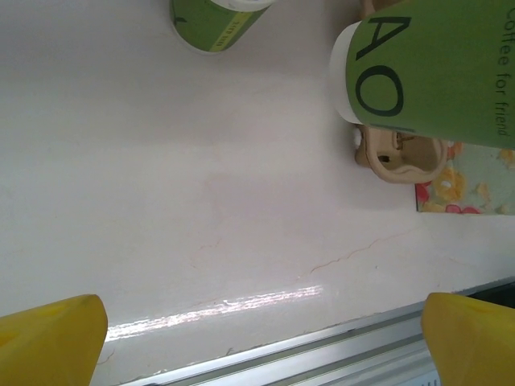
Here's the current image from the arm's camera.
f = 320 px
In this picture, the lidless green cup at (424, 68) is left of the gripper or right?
right
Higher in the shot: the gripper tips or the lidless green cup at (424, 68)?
the lidless green cup at (424, 68)
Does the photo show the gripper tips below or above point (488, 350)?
above
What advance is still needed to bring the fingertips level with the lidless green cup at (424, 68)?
about 77 mm
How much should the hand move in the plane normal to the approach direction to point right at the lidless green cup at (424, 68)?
right by 70 mm and up by 62 mm
